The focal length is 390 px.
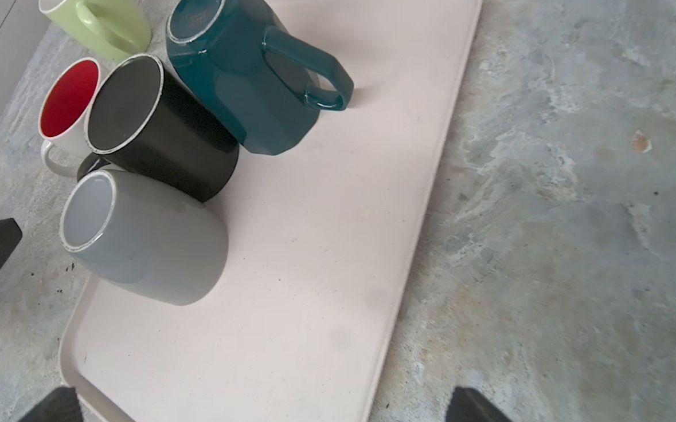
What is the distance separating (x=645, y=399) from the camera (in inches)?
8.22

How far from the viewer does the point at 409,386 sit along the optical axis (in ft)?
0.78

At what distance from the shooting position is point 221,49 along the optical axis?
228 mm

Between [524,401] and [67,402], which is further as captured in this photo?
[524,401]

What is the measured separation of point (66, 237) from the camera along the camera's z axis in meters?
0.23

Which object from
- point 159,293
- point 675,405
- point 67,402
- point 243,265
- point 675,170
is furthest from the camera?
point 243,265

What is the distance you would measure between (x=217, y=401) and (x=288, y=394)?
0.06 metres

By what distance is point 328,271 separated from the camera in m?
0.27

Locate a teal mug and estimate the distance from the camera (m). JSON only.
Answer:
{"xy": [242, 70], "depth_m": 0.244}

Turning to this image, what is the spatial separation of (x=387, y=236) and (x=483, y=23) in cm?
16.2

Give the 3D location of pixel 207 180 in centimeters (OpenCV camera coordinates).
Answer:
(-11.1, -2.4, 31.1)

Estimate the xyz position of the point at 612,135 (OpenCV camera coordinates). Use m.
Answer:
(0.148, -0.040, 0.248)

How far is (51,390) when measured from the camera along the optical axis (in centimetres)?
32.4

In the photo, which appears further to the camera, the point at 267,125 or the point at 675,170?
the point at 267,125

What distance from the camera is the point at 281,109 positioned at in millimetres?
284

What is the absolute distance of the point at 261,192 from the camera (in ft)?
1.02

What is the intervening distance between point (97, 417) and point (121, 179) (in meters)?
0.20

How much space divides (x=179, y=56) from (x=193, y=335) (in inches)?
7.63
